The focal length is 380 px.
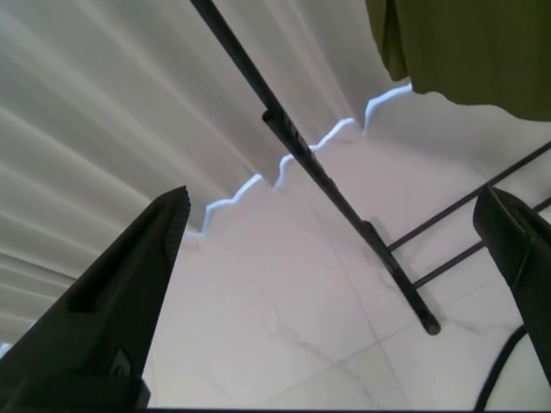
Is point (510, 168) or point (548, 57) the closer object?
point (548, 57)

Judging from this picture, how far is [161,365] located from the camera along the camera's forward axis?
1358 millimetres

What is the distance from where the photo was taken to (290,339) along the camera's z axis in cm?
116.9

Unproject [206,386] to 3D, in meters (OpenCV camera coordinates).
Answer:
(-0.226, 0.592, 1.230)

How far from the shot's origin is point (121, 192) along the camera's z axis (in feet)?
4.505

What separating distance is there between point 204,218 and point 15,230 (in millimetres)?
659

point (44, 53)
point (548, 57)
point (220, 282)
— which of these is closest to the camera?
point (548, 57)

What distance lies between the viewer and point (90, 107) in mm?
1135

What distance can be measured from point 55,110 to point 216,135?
483 mm

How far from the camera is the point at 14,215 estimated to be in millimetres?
1284

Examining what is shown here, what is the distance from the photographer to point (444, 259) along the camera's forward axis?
1051mm

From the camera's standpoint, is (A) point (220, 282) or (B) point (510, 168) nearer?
(B) point (510, 168)

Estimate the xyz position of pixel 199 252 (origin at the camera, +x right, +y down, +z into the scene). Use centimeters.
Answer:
(-30.9, 19.2, 154.8)

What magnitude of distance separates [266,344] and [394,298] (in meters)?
0.435

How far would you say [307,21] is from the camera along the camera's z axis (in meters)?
1.123

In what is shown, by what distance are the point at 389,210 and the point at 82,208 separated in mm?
1067

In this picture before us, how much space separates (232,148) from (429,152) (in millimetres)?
702

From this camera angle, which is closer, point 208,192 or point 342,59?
point 342,59

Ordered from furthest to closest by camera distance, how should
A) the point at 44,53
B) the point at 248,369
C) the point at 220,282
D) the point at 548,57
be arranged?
the point at 220,282
the point at 248,369
the point at 44,53
the point at 548,57

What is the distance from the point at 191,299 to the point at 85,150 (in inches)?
25.50

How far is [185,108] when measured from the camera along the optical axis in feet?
4.052

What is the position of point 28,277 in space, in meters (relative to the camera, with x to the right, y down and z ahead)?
(-0.935, 0.268, 1.460)

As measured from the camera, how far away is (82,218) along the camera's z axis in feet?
4.575
